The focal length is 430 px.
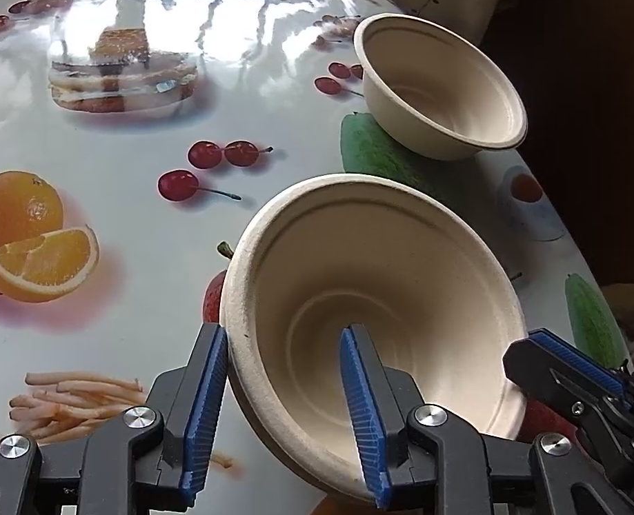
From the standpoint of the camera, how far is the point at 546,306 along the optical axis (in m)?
0.259

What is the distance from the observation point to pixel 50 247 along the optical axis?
16.2 centimetres

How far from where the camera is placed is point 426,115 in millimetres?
299

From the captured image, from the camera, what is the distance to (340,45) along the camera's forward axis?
31.2 centimetres

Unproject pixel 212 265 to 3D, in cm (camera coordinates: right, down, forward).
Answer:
(-4.8, 0.4, 19.1)

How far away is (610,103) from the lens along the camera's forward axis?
28.08 inches

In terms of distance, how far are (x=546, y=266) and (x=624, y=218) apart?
0.715 meters

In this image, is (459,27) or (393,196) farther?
(459,27)

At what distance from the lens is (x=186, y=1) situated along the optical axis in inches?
10.90

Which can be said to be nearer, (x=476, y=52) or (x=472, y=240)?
(x=472, y=240)

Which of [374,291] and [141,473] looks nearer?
[141,473]

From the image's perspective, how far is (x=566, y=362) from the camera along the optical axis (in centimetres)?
14.3

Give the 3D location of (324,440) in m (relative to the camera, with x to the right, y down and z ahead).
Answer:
(0.004, 0.071, 0.153)

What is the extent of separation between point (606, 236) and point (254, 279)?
95.4 cm

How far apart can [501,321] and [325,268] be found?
0.264ft

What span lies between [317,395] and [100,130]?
0.562 feet

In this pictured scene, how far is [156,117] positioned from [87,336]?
5.00 inches

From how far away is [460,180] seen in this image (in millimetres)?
283

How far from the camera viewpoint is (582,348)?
0.848 ft

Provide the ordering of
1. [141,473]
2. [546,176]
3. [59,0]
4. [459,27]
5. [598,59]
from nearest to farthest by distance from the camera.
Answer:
[141,473]
[59,0]
[459,27]
[598,59]
[546,176]

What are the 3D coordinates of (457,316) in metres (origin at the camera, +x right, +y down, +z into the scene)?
(0.063, 0.027, 0.182)

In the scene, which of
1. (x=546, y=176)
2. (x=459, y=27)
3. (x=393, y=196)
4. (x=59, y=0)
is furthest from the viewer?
(x=546, y=176)

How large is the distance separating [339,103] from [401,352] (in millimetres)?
175
